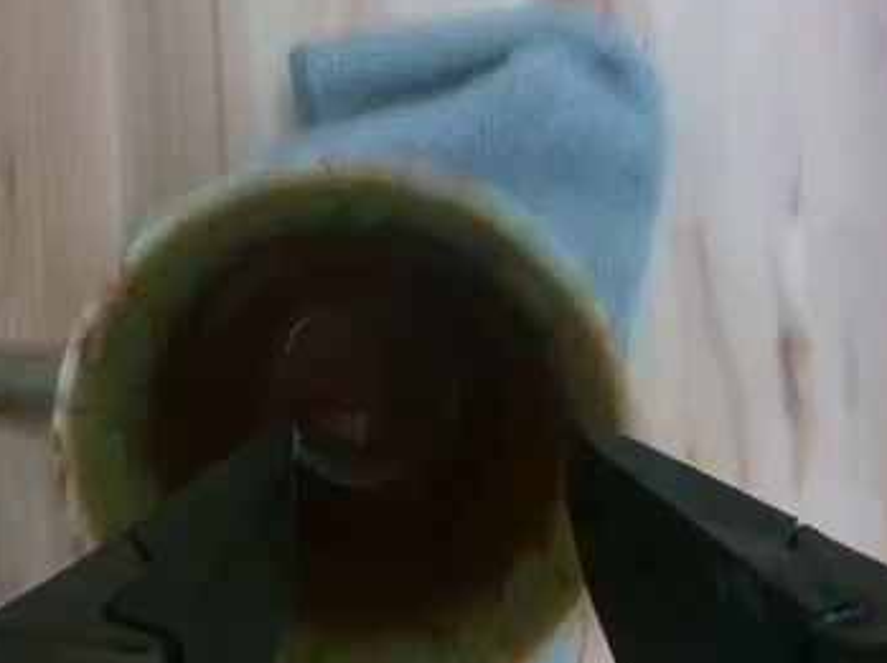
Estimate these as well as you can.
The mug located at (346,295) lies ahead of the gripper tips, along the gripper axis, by 0.136 meters.
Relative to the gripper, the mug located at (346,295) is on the left.
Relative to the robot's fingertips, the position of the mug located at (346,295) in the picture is higher.
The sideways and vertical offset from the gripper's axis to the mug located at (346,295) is 0.012 meters to the left and 0.026 meters down.
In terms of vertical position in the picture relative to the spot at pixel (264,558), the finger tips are further up.
